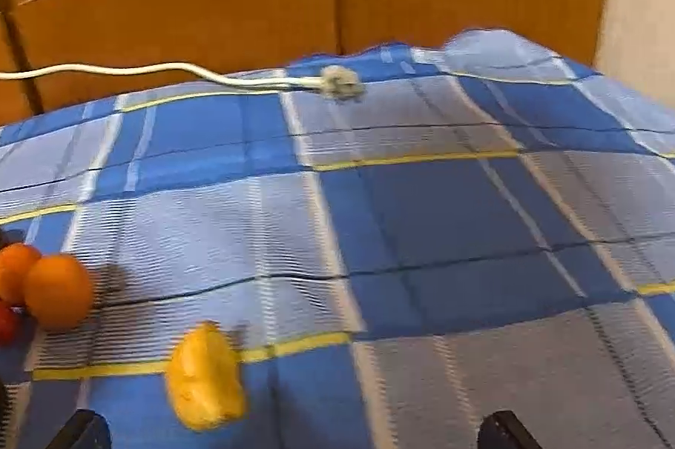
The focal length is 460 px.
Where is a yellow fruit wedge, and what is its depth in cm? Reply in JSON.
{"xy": [205, 378], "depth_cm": 18.1}
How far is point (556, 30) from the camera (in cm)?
48.4
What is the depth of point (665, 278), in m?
0.225
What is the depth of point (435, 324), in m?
0.219
